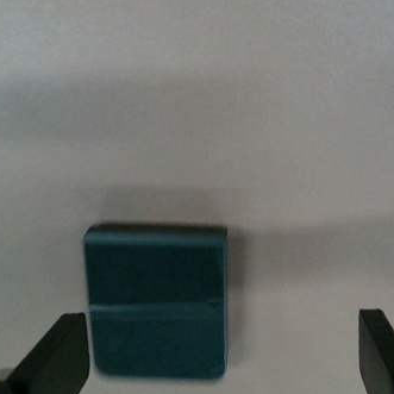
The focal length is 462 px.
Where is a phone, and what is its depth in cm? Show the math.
Location: (157, 300)
Edges: (155, 225), (155, 377)
Size in pixels = 377 - 225 = 152 px
Actual size ≈ 8.0 cm
Distance = focal length · actual size / size in pixels = 462 · 8.0 / 152 = 24.3 cm
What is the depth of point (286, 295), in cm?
24.6
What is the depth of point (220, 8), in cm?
21.6
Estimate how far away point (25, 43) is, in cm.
22.2
